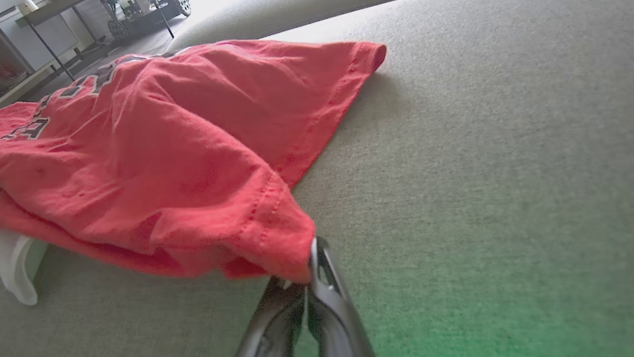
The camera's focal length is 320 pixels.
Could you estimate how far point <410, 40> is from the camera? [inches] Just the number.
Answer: 9.0
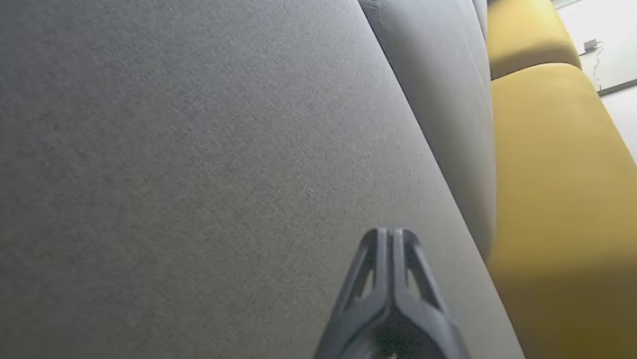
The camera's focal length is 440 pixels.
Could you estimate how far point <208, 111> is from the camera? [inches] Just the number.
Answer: 8.4
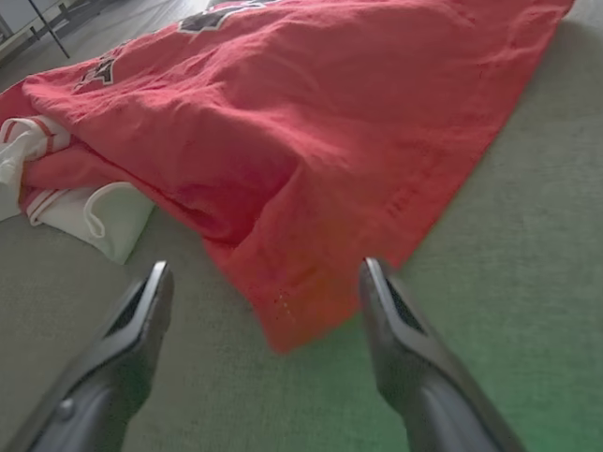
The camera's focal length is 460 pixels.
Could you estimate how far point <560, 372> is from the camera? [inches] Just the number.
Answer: 5.1
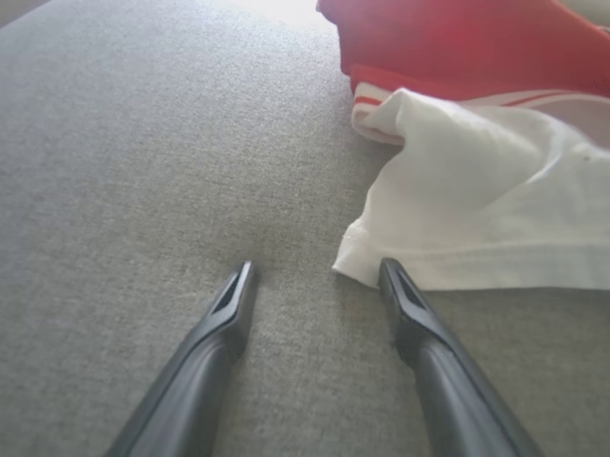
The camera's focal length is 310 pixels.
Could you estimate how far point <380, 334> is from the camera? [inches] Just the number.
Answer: 3.7
